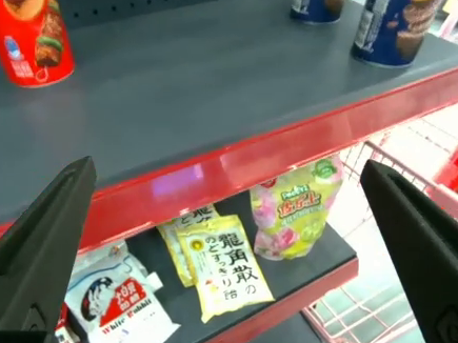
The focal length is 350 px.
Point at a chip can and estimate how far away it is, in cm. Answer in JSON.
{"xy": [316, 9], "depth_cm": 42.0}
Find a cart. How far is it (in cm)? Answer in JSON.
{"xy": [360, 316], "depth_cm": 108.1}
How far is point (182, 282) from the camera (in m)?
0.631
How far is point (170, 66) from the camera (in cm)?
36.1
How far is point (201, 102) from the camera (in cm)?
30.9
